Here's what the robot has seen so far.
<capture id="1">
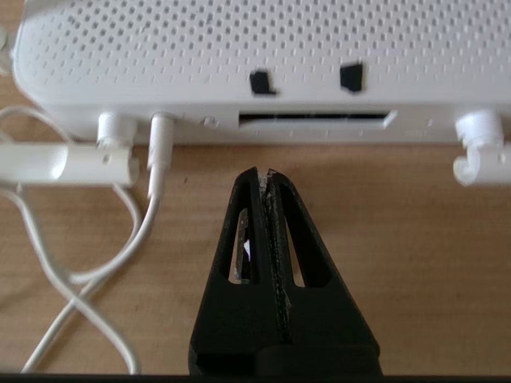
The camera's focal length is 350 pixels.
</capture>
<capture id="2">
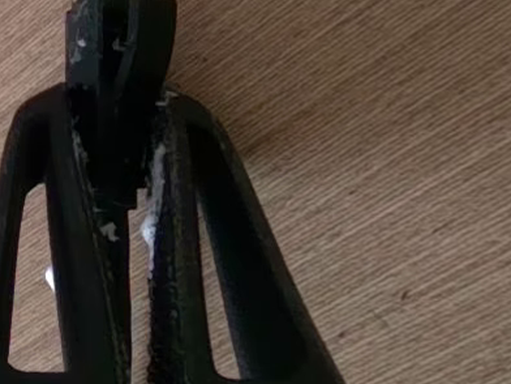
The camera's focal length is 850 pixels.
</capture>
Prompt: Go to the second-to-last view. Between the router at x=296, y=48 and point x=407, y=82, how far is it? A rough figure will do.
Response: My estimate is 4 cm.

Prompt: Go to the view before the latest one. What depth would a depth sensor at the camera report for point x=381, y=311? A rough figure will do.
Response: The depth is 13 cm.

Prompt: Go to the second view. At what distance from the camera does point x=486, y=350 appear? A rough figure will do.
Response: Roughly 12 cm from the viewpoint.

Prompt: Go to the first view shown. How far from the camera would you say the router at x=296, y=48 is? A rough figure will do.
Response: The camera is 12 cm from the router at x=296, y=48.

